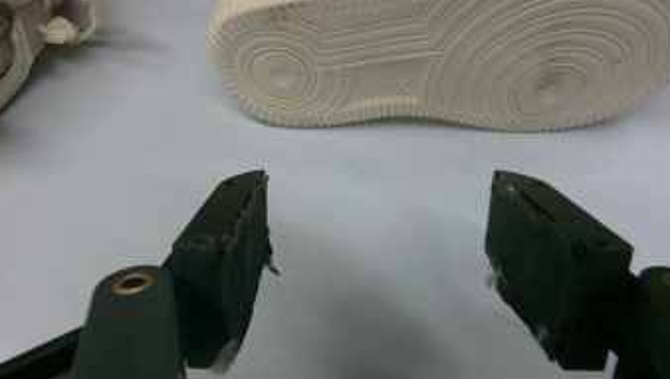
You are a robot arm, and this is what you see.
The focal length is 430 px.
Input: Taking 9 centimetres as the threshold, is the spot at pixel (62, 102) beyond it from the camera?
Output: yes
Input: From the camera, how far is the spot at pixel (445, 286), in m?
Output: 0.13
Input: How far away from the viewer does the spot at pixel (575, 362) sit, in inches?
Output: 3
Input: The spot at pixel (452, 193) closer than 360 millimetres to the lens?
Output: yes
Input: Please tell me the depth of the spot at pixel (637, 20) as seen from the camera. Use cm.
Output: 12
